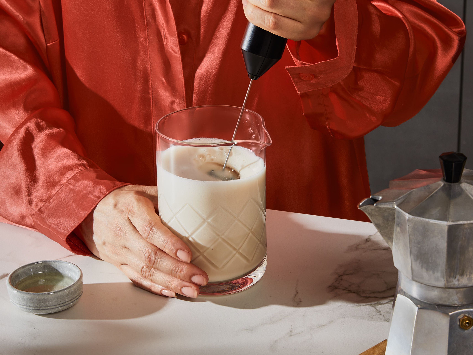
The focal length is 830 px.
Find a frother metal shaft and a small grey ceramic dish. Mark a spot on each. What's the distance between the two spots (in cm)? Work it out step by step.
Frother metal shaft: pixel (237, 123), depth ~ 73.4 cm
Small grey ceramic dish: pixel (45, 298), depth ~ 70.4 cm
Offset in the image plane ~ 22.3 cm
Depth offset = 73.4 - 70.4 = 3.0 cm
Straight-line distance = sqrt(offset in the image plane**2 + depth offset**2) = sqrt(22.3**2 + 3.0**2) = 22.5 cm
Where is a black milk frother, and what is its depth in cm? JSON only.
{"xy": [255, 66], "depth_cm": 72.3}
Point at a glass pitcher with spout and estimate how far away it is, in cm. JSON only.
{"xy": [216, 191], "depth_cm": 69.8}
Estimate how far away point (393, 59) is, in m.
0.92
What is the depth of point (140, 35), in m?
0.99
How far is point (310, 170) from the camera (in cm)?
106.3
